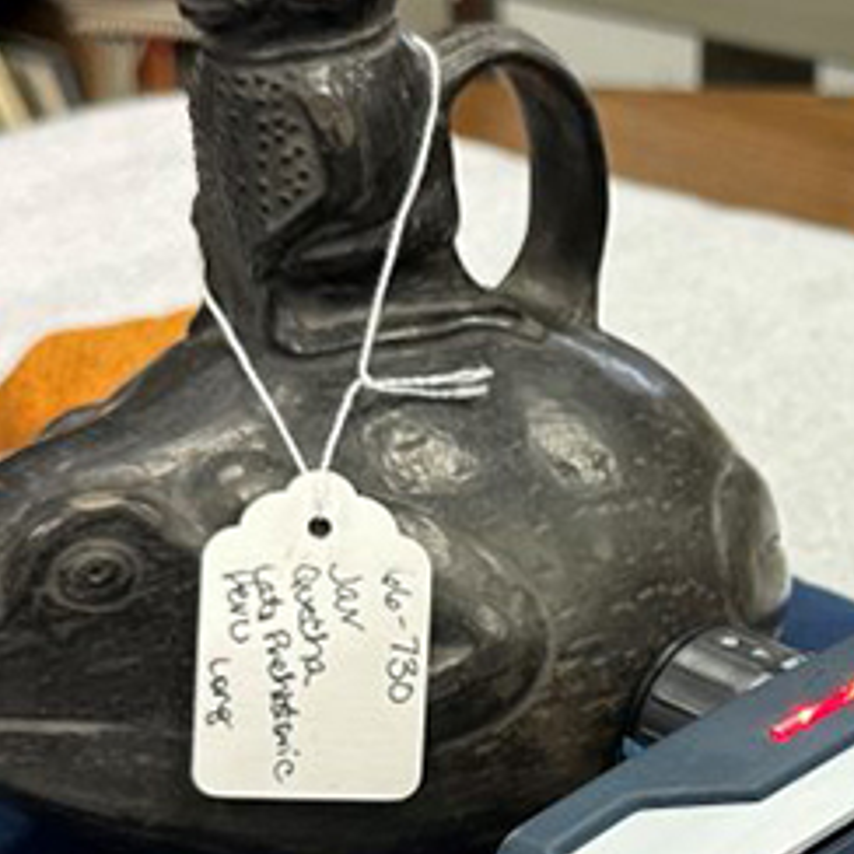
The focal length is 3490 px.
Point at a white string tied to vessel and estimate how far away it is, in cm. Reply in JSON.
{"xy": [372, 320], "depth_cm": 62.0}
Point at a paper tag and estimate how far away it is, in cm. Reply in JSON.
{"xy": [313, 649], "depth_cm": 60.3}
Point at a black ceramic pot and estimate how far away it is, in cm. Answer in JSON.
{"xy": [439, 428], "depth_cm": 61.8}
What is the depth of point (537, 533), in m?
0.62
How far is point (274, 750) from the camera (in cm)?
60.8
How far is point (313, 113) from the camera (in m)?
0.61
